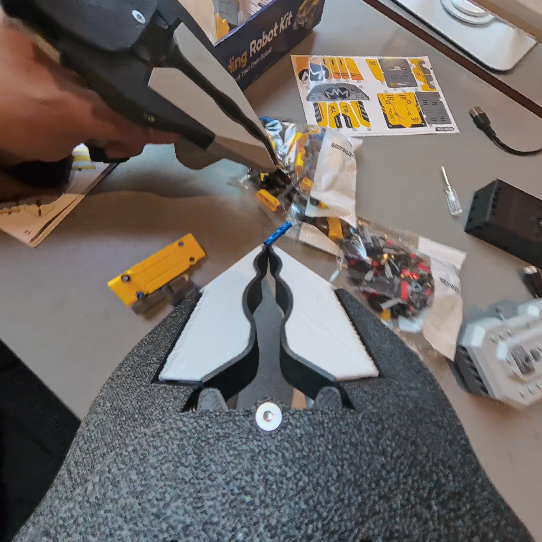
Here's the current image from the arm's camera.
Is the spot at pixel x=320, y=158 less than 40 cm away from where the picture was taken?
Yes.
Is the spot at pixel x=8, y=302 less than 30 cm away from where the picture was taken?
Yes.
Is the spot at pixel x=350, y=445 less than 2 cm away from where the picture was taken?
No.
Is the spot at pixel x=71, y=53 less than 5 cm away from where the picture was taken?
No.
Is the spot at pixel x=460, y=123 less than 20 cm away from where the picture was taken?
No.
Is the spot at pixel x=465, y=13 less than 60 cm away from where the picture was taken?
Yes.
